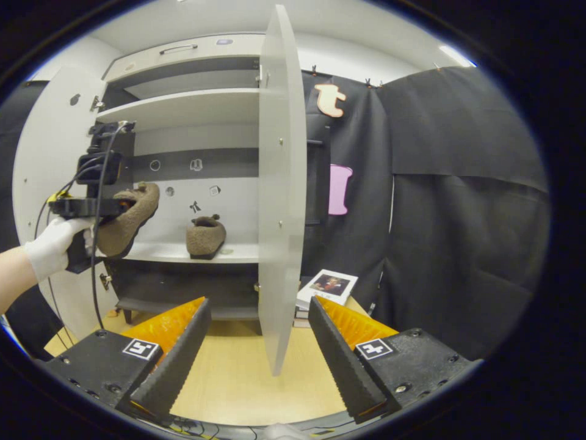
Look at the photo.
Question: distance from camera to the grey-and-white shoe cabinet at pixel (x=184, y=101)? Tell me briefly.
Answer: 35.6 centimeters, roughly.

Question: What's the z-distance of the surface at (x=135, y=258) from the camera? Tell me briefly.
Answer: 36.7 centimeters from the camera.

Question: the depth at the surface at (x=354, y=265)? Answer in a sentence.
Answer: The surface at (x=354, y=265) sits about 113.2 centimeters away.

Question: Depth check: is the surface at (x=172, y=344) in front of the surface at (x=210, y=352) from the camera's point of view? Return a boolean.
Answer: true

